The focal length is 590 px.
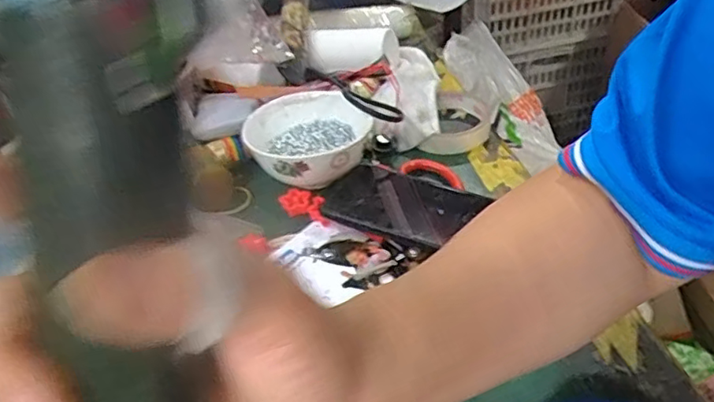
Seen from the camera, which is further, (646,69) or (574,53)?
(574,53)

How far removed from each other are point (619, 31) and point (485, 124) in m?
1.12

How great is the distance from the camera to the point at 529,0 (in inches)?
55.14

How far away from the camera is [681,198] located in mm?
255

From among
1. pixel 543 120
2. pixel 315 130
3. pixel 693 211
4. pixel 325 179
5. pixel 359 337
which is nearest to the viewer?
pixel 359 337

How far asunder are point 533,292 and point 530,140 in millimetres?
706

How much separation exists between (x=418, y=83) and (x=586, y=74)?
107.3 cm

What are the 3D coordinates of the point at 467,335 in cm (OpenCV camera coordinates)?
(4.3, 5.2, 22.8)

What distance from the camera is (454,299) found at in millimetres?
232

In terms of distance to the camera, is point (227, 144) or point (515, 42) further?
point (515, 42)

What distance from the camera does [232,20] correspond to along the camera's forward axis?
57.0 centimetres

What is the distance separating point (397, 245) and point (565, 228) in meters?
0.20

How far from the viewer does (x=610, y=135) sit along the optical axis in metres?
0.27

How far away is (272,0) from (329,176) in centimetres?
41.6

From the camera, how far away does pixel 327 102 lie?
0.56 metres

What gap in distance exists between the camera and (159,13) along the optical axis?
0.411 ft

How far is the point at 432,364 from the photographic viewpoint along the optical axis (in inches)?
8.42

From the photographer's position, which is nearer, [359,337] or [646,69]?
[359,337]

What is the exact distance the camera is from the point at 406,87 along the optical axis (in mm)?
613

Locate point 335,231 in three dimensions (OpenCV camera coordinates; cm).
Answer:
(-1.8, 2.5, 48.7)

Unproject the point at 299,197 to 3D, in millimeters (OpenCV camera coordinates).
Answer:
(-49, -3, 503)

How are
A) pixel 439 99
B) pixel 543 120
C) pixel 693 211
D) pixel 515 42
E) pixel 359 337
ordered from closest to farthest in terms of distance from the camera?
pixel 359 337, pixel 693 211, pixel 439 99, pixel 543 120, pixel 515 42

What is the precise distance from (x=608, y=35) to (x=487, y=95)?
2.614 ft
